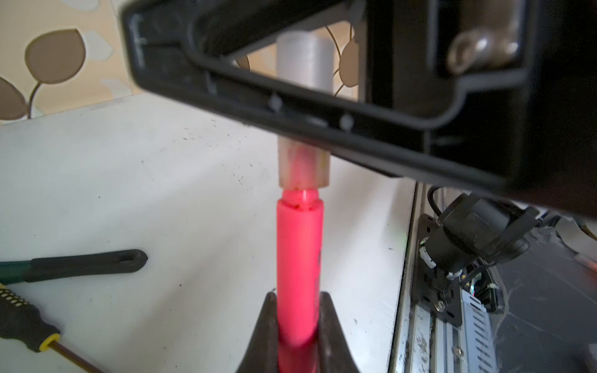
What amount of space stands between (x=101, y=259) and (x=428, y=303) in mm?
425

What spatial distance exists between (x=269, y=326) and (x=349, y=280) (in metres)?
0.271

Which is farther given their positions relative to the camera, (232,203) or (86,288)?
(232,203)

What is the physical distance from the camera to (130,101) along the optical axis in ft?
1.625

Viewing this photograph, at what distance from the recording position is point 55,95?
0.424 m

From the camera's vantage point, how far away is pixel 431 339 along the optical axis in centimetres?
28.0

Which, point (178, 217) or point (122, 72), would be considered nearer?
point (178, 217)

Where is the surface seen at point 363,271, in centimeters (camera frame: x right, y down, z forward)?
(10.2, 12.3, 32.4)

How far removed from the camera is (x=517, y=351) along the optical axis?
0.943 feet

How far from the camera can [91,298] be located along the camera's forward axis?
0.742ft

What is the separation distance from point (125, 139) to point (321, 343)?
1.644 feet

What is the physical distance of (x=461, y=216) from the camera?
0.905 ft

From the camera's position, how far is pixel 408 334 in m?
0.275

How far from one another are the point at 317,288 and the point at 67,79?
2.117 ft

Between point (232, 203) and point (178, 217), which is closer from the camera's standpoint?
point (178, 217)

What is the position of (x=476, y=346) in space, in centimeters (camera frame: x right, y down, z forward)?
(24.0, 20.1, 27.9)

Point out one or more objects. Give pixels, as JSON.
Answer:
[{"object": "neon pink pen", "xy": [299, 242]}, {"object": "pale translucent pen cap", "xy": [303, 167]}]

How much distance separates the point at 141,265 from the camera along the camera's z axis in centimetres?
25.2
